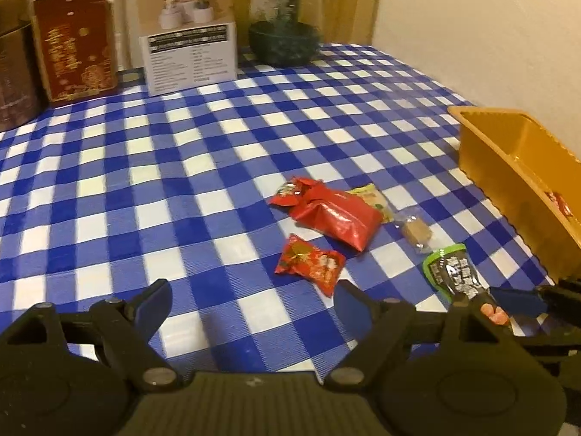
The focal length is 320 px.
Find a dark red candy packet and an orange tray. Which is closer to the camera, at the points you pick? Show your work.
Dark red candy packet: at (339, 214), depth ≈ 23.5 cm
Orange tray: at (520, 143), depth ≈ 34.8 cm
Comparison: 23.5 < 34.8
Answer: dark red candy packet
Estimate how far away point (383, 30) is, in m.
0.624
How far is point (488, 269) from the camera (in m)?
0.222
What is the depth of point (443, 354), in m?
0.061
